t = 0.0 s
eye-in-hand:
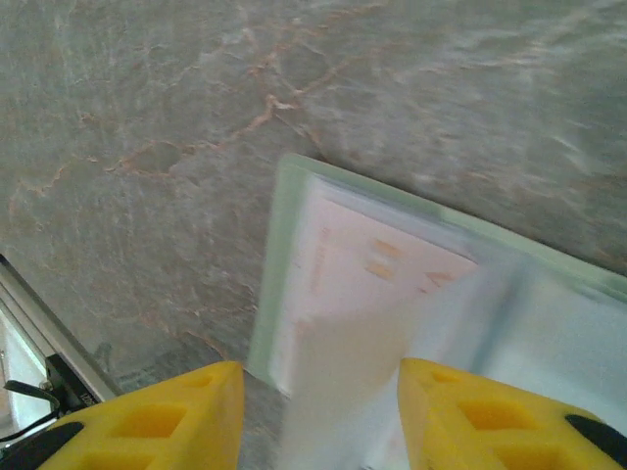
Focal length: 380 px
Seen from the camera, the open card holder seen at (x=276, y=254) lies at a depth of 6.4 inches.
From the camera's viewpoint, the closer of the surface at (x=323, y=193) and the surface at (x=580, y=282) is the surface at (x=580, y=282).
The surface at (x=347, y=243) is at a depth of 5.0 inches.
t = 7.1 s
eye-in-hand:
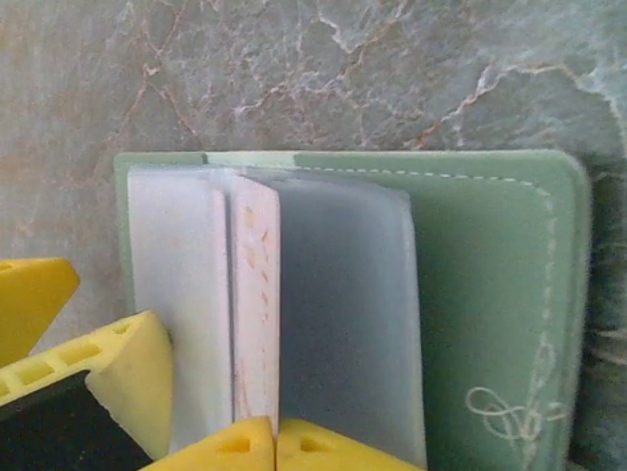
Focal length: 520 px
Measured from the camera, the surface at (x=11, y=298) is 8.3 inches away.
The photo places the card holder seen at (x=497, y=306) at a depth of 3.0 inches.
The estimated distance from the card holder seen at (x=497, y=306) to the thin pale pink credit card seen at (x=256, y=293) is 1.7 inches.
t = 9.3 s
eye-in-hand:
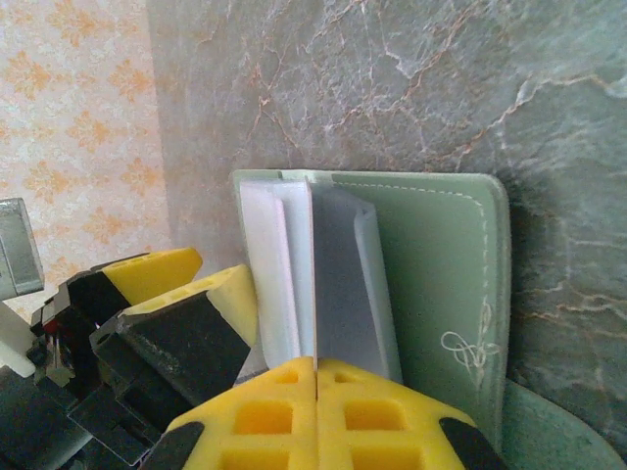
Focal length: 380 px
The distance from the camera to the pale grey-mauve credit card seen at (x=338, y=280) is 4.3 inches.
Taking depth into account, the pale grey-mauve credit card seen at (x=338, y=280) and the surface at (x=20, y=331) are 6.7 inches apart.
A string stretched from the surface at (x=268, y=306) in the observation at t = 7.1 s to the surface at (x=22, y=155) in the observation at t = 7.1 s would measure 15.0 inches.
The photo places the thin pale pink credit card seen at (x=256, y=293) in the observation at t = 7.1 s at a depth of 3.8 inches.
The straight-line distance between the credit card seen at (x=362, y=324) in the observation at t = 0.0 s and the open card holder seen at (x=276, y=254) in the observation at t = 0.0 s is 2.0 inches.
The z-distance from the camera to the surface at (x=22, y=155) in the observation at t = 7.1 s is 15.4 inches.
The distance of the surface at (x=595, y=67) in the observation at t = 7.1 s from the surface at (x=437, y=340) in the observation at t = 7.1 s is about 1.7 inches.
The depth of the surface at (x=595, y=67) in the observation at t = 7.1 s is 2.6 inches.
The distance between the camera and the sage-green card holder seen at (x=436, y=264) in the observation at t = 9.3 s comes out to 3.3 inches.
